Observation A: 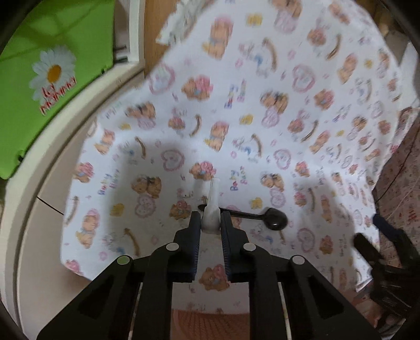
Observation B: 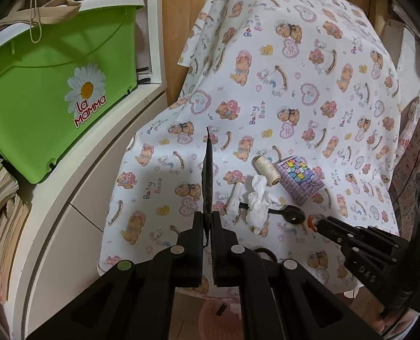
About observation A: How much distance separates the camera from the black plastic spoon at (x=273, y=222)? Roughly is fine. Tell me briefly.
Roughly 180 mm.

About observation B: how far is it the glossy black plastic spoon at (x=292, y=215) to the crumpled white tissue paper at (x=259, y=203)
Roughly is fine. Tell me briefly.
I get 57 mm.

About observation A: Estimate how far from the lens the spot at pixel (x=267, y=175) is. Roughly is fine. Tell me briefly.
Estimated at 220 mm.

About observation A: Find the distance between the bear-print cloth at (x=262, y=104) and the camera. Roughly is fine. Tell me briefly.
The camera is 181 mm from the bear-print cloth at (x=262, y=104).

